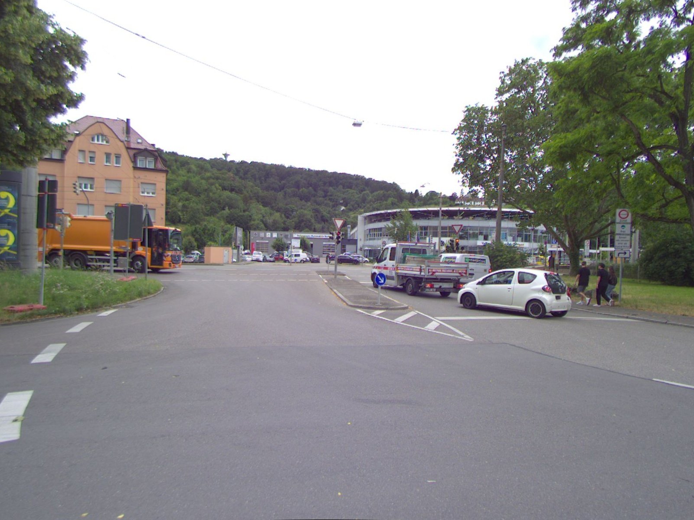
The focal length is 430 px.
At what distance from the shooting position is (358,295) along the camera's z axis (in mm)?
15245

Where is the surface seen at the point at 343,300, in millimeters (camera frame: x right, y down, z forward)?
(-123, 1319, 14188)

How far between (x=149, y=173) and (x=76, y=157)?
8244 millimetres

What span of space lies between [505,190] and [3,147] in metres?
36.8

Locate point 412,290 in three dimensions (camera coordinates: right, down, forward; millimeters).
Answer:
(2888, 1327, 19025)

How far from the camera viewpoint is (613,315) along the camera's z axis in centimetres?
1453

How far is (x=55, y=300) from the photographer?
11.1 metres

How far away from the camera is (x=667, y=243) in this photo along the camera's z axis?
111 ft

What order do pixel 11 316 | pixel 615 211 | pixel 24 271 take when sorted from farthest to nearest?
pixel 615 211 → pixel 24 271 → pixel 11 316

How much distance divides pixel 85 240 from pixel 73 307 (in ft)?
54.8

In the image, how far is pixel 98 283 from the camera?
46.4 ft

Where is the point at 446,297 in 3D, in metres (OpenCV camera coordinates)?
(3.91, 1.44, 17.03)

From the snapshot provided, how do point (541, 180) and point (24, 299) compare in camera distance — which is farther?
point (541, 180)

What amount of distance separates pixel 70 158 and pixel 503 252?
4982 centimetres

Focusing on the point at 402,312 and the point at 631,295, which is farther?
the point at 631,295

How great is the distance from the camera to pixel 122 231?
1888 cm

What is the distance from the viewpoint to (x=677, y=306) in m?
16.8

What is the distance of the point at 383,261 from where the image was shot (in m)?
21.4

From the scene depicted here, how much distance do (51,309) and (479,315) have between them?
37.4 ft

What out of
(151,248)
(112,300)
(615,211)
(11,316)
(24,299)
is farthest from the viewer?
(151,248)

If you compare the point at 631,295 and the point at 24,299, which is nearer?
the point at 24,299

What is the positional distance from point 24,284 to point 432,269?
14.9 metres

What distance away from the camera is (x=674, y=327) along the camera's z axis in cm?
1190
